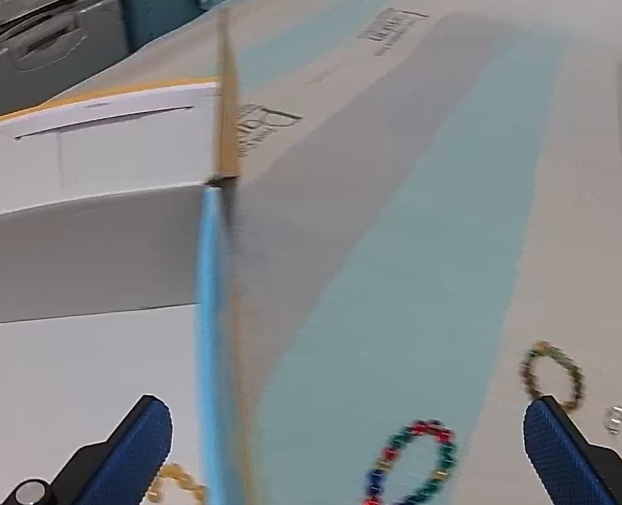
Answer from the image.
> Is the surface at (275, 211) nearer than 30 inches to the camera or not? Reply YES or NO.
YES.
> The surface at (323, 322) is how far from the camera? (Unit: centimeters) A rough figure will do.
Approx. 34 centimeters.
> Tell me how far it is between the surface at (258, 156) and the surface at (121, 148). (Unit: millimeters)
Approx. 169 millimeters.
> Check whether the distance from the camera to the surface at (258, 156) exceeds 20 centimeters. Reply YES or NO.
YES.
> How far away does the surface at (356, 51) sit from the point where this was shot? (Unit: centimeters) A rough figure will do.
Approx. 81 centimeters.
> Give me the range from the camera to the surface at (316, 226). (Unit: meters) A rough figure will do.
Approx. 0.43 meters.
